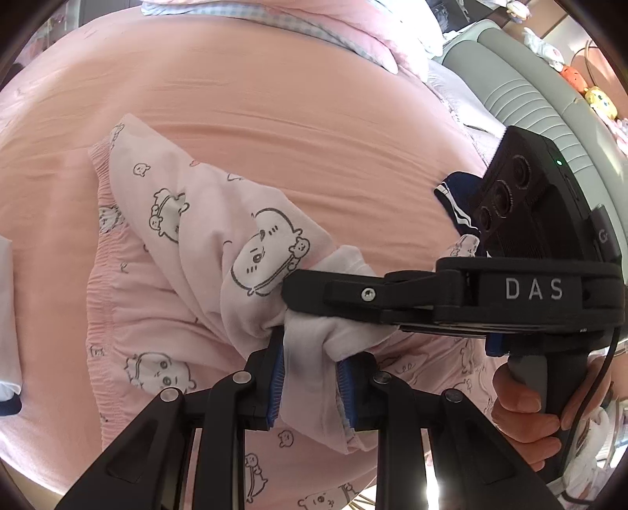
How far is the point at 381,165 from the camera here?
263 mm

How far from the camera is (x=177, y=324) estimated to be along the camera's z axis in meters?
0.127

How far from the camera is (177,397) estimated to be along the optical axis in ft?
0.203

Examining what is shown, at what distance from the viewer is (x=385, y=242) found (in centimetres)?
21.8

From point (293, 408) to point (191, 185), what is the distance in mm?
138

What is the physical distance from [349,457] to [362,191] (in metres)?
0.242

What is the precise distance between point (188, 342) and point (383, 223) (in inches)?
7.74

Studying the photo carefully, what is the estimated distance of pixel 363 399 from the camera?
0.228ft

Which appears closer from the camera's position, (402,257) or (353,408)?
(353,408)

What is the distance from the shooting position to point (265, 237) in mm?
109

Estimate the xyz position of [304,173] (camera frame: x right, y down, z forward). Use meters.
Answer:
(-0.006, -0.083, 0.212)

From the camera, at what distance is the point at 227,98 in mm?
220

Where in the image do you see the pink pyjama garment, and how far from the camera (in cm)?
(164, 297), 12.9 cm

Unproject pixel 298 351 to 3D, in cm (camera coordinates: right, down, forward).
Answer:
(-0.5, 3.7, 9.5)

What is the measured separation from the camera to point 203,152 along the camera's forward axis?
0.595 ft

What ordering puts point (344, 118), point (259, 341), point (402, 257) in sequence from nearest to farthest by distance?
point (259, 341) → point (402, 257) → point (344, 118)

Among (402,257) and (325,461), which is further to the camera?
(402,257)

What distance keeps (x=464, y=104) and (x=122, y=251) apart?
994mm
